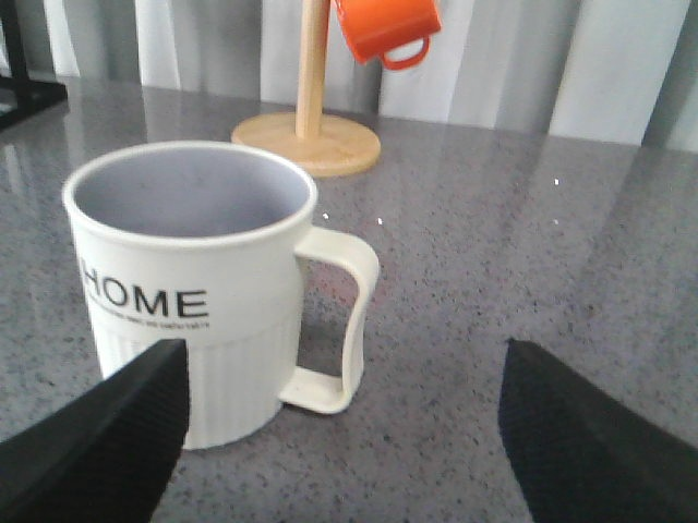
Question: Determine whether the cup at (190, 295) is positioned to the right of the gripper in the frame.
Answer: no

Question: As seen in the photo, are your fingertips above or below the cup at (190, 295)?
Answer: below

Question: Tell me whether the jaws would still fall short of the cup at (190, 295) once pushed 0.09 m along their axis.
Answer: no

